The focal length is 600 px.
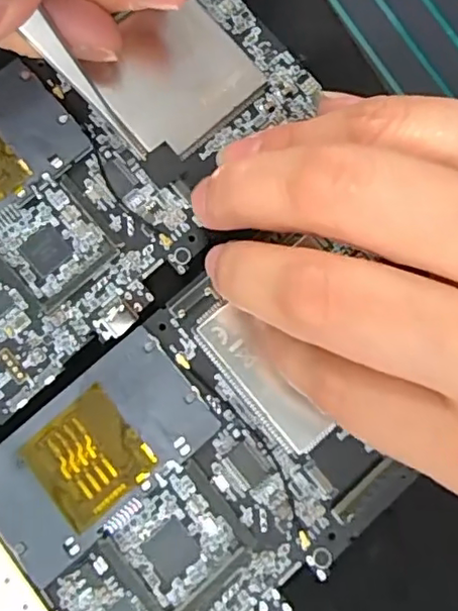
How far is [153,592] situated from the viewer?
159mm

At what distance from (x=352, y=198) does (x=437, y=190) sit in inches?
0.56

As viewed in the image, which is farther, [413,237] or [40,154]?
[40,154]

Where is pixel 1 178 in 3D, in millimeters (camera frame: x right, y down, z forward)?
(-61, -34, 152)

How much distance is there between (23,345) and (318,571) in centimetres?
9.1

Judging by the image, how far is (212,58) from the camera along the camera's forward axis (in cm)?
16.4

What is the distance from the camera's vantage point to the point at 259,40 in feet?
0.550

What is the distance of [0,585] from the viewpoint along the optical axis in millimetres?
150

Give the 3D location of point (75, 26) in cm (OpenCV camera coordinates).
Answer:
(-3.7, -6.8, 13.4)

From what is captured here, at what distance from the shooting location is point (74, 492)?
15.4 cm

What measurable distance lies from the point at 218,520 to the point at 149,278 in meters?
0.062

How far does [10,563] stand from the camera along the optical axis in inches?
5.95

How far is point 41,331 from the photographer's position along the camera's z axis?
157 mm

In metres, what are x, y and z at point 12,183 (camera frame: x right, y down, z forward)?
(-0.058, -0.032, 0.152)

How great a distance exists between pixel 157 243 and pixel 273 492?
69mm

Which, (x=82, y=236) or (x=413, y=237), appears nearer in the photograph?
(x=413, y=237)

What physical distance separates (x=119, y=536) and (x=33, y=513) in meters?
0.022

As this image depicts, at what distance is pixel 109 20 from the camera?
139 millimetres

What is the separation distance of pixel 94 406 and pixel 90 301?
0.026m

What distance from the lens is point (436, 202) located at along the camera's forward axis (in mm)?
110

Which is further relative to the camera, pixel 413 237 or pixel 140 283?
pixel 140 283
